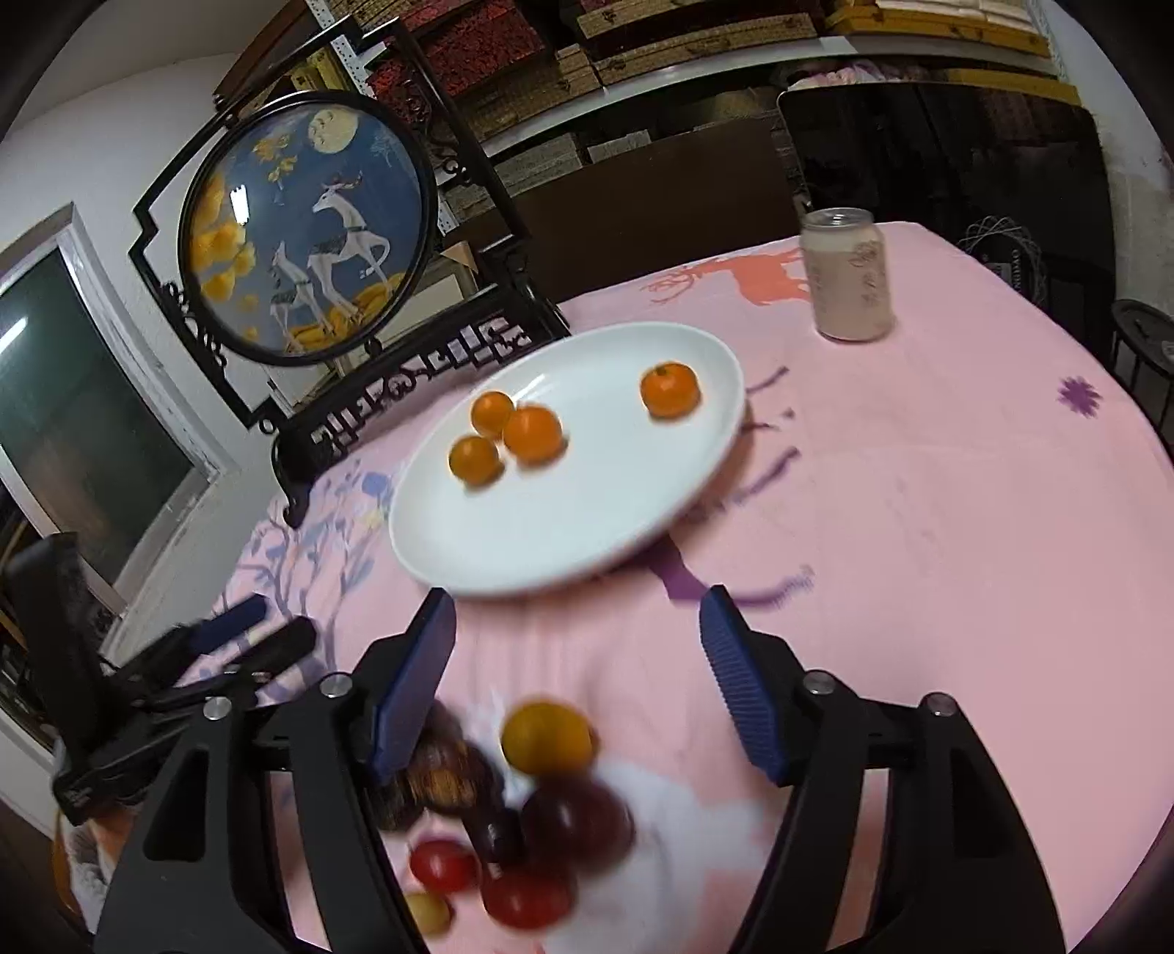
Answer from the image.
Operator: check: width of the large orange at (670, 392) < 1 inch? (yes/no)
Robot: no
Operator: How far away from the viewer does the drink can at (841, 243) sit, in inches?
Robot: 9.1 inches
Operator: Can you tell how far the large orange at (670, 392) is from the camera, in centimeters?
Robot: 27.7 centimeters
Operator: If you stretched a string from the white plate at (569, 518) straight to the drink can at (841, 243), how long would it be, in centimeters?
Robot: 25.7 centimeters
